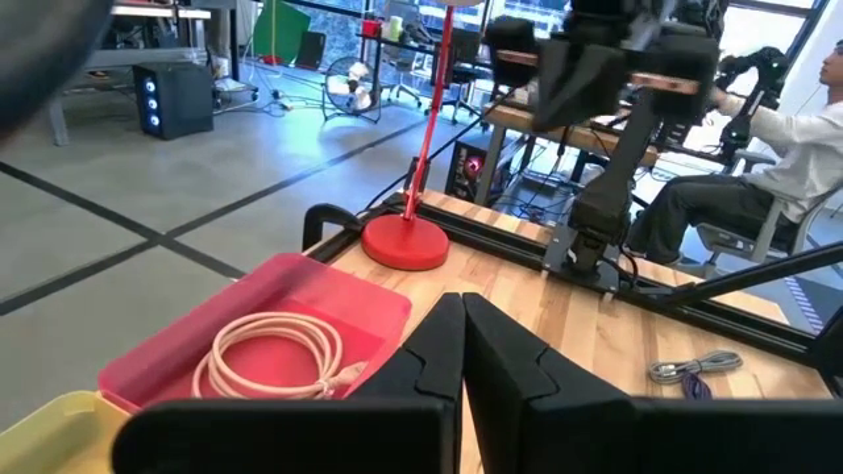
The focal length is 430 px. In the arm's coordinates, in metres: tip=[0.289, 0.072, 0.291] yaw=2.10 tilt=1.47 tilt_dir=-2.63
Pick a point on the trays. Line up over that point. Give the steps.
Trays: pixel (380, 315)
Where the gripper would land: below the picture
Offset right in the picture ≈ -0.033 m
Offset up in the picture ≈ 0.340 m
Picture right, in the arm's axes = (cos(yaw), sin(yaw)) = (cos(2.10), sin(2.10)) = (-0.505, 0.863)
Picture up, in the arm's axes = (-sin(yaw), cos(yaw)) = (-0.863, -0.505)
Move = offset right · picture right + offset up · picture up = -0.033 · (-0.505, 0.863) + 0.340 · (-0.863, -0.505) = (-0.277, -0.200) m
Goal = tip + move = (0.289, 0.072) + (-0.277, -0.200) = (0.012, -0.128) m
Distance to move = √((-0.277)² + (-0.200)²) = 0.342 m
Lined up to begin with (within 0.02 m)? 0.342 ≥ 0.02, so no
